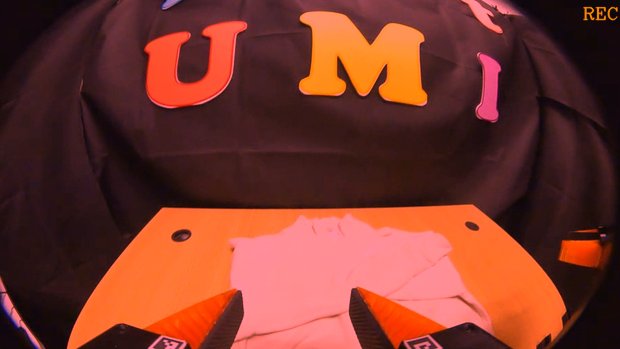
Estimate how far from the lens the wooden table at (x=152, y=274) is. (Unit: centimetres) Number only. 29.3
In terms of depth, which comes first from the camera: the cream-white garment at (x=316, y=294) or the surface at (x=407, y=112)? cream-white garment at (x=316, y=294)
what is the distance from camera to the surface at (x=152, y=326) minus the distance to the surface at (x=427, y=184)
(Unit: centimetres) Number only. -56.0
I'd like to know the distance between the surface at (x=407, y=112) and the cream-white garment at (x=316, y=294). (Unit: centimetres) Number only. 53.6
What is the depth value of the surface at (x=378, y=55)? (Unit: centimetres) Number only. 46.7
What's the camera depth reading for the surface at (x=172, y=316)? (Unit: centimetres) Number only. 7.5
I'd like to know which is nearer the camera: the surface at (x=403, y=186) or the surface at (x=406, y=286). surface at (x=406, y=286)
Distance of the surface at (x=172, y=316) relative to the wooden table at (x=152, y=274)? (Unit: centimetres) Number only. 33.8
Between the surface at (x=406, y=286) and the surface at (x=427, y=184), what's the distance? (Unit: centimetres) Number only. 41.2
